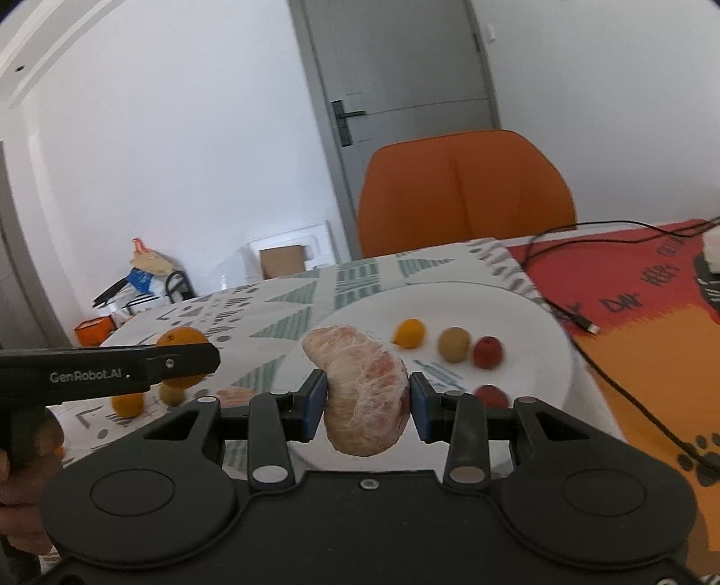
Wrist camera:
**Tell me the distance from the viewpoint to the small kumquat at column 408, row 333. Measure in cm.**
28 cm

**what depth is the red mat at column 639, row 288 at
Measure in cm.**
28 cm

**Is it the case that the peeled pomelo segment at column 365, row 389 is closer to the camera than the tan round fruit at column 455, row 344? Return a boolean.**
true

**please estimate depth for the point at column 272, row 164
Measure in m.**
1.55 m

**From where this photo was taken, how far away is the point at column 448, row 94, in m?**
1.38 m

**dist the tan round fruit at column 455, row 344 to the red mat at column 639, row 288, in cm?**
24 cm

